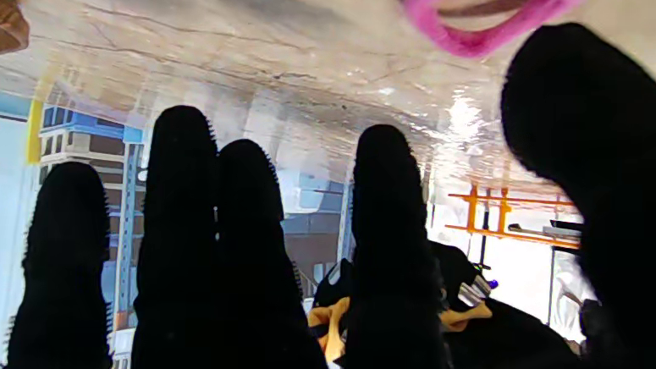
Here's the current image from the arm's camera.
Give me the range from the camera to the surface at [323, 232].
It's 86.3 cm away.
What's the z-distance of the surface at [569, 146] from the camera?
6.8 cm from the camera.
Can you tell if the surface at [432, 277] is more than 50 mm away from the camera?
yes
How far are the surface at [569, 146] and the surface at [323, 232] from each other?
Approximately 80.2 cm.
